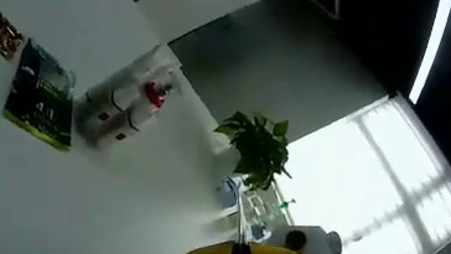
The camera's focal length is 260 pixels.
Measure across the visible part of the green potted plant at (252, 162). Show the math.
Physical size ≈ 35.7 cm
Edge pixels: (251, 117), (253, 188)
Size in pixels = √((253 − 251)² + (188 − 117)²) = 71 px
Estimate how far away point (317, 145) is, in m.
2.609
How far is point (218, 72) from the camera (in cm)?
331.3
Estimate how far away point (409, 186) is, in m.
2.140
